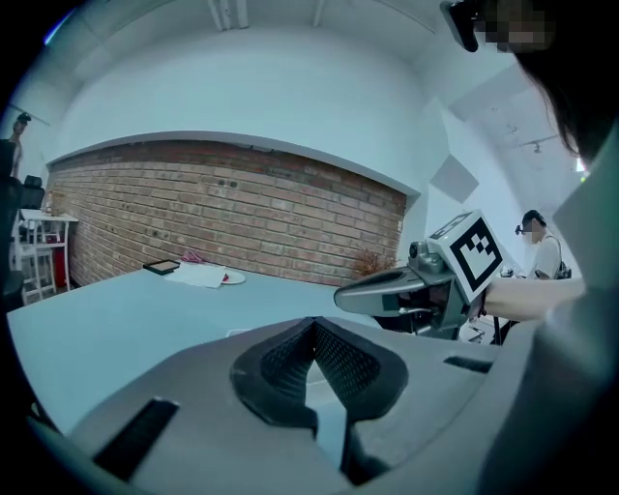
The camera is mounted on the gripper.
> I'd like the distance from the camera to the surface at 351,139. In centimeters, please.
Approximately 65.8 cm
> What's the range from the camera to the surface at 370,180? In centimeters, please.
Approximately 80.4 cm
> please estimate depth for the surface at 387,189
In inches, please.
Approximately 33.7 in
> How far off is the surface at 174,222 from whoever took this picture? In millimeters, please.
Approximately 652 mm
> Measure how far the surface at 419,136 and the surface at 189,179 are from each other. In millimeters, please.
Approximately 1510 mm
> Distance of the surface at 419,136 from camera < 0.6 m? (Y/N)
N
